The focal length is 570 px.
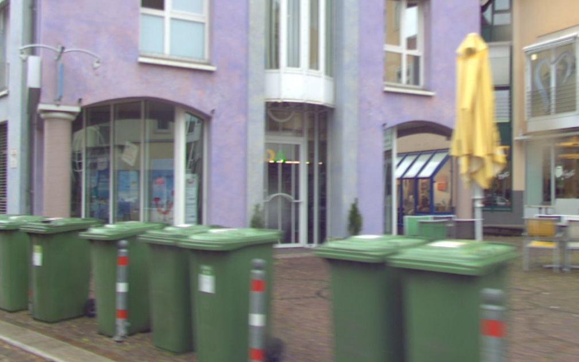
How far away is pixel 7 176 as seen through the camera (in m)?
15.1

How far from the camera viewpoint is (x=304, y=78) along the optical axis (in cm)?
1135

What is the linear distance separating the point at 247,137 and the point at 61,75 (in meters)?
3.29

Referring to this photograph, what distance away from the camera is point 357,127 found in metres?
11.8

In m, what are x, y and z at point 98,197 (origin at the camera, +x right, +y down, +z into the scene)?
(-4.11, 0.33, 12.76)

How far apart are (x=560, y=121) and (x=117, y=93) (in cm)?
1385

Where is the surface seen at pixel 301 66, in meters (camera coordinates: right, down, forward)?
(0.25, -2.20, 11.37)

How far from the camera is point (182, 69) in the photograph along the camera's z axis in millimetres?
10303

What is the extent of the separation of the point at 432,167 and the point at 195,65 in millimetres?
13230

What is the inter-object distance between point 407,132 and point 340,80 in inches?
160

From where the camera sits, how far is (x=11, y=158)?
43.6 ft

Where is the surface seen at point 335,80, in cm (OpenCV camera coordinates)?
(98, -207, 1205)

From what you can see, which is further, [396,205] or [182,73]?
[396,205]

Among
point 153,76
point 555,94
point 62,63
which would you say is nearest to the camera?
point 62,63

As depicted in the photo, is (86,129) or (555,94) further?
(555,94)

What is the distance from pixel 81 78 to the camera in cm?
964

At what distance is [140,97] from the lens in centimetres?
1022

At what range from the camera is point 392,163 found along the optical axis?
12.6 m

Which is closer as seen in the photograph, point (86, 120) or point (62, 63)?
point (62, 63)

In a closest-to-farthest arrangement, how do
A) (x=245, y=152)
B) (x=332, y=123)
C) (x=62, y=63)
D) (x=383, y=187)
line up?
(x=62, y=63)
(x=245, y=152)
(x=383, y=187)
(x=332, y=123)

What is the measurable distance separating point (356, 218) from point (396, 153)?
6.96ft

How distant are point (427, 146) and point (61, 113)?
1593cm

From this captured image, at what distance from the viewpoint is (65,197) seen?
31.6 ft
